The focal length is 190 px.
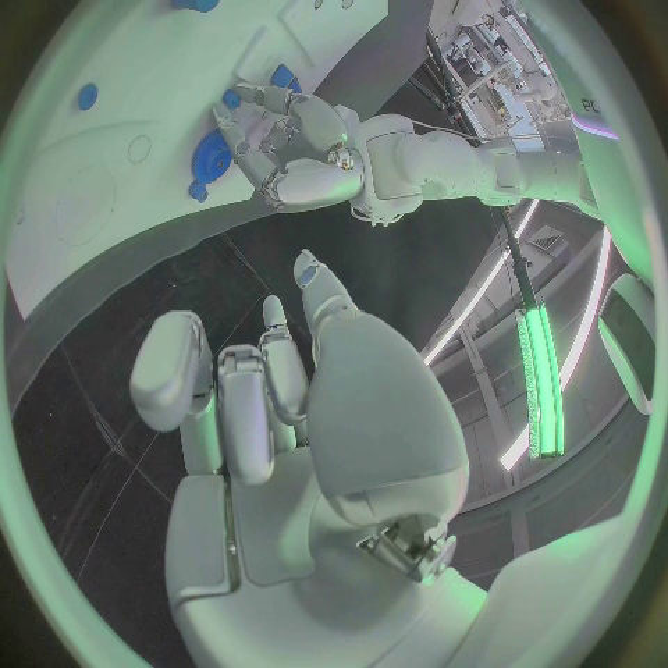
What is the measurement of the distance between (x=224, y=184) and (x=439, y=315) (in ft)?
3.92

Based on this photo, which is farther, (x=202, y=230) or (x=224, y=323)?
(x=224, y=323)

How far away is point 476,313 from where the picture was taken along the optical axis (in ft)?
8.83

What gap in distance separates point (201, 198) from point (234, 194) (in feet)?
0.37

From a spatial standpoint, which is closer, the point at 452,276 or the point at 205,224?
the point at 205,224

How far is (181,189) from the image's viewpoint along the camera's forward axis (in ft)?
0.55

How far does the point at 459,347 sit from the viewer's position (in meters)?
2.45

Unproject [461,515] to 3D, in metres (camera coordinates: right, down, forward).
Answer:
(1.313, 1.427, 1.219)

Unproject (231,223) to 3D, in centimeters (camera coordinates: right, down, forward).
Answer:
(-20.7, -19.2, 35.3)

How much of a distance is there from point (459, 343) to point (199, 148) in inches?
125.97

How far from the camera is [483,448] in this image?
5.225 feet

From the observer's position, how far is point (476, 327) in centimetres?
250.5

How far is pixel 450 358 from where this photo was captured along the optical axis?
241.1cm

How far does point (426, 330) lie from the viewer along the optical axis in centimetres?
109.3

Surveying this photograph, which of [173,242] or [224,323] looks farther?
[224,323]

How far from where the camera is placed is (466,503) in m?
1.38

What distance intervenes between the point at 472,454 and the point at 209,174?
2740 millimetres
